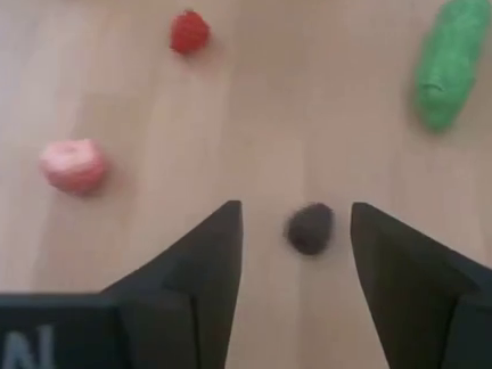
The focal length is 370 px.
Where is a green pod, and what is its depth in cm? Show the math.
Location: (454, 39)
Opposite edges: (423, 53), (475, 67)
Span in pixels = √((475 − 423)² + (67 − 53)²) = 54 px
Physical span ≈ 2.8 cm
Depth = focal length × physical span / span in pixels = 370 × 2.8 / 54 = 19.2 cm
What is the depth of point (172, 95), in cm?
23.0
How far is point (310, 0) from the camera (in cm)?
24.9
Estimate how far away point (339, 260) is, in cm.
19.1
